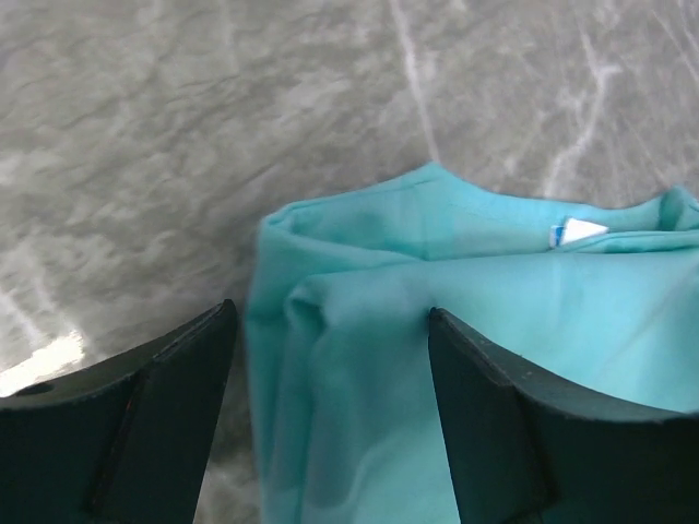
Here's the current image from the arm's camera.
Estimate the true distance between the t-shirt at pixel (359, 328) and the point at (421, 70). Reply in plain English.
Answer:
approx 120 mm
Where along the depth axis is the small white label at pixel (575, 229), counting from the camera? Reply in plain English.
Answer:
The small white label at pixel (575, 229) sits about 211 mm away.
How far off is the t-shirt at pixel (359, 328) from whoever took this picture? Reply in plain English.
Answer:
The depth is 145 mm.
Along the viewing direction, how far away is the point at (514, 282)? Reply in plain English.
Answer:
Roughly 170 mm from the viewpoint.
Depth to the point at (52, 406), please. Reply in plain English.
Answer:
Somewhere near 60 mm.
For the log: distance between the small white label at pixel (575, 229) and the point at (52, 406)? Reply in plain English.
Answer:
approx 219 mm
